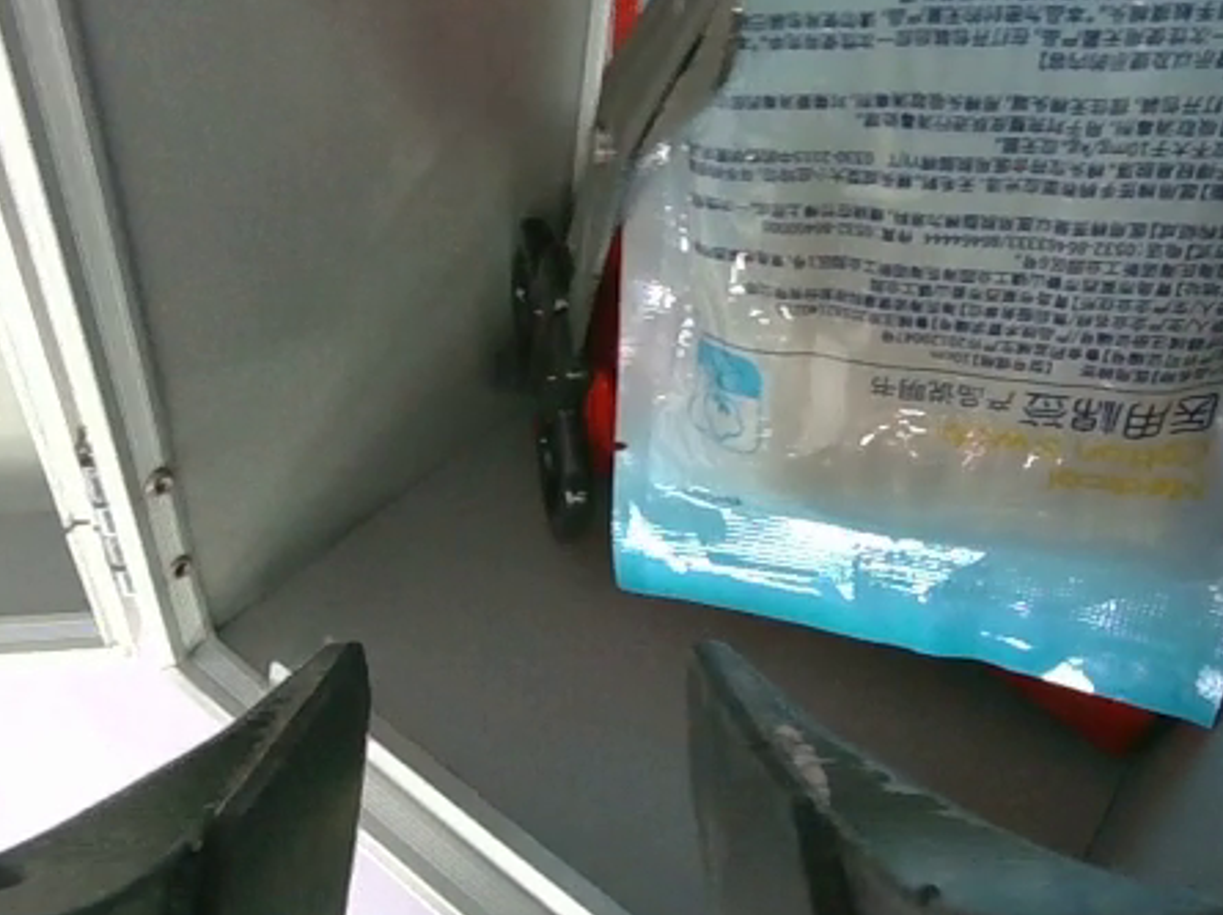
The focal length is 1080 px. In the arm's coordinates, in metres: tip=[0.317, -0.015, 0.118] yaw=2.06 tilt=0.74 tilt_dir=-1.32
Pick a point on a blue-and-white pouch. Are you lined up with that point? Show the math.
Blue-and-white pouch: pixel (963, 278)
Spot straight below the gripper: (668, 532)
Offset right in the picture ≈ 0.030 m
Offset up in the picture ≈ 0.051 m
Picture right, in the arm's axes = (cos(yaw), sin(yaw)) = (cos(2.06), sin(2.06)) = (-0.470, 0.883)
Picture up, in the arm's axes = (-sin(yaw), cos(yaw)) = (-0.883, -0.470)
Move = offset right × picture right + offset up × picture up = 0.030 × (-0.470, 0.883) + 0.051 × (-0.883, -0.470) = (-0.059, 0.003) m
New position = tip + move = (0.317, -0.015) + (-0.059, 0.003) = (0.258, -0.012) m
Distance to move = √((-0.059)² + 0.003²) = 0.059 m
Lined up (within 0.02 m)? 0.059 ≥ 0.02, so no
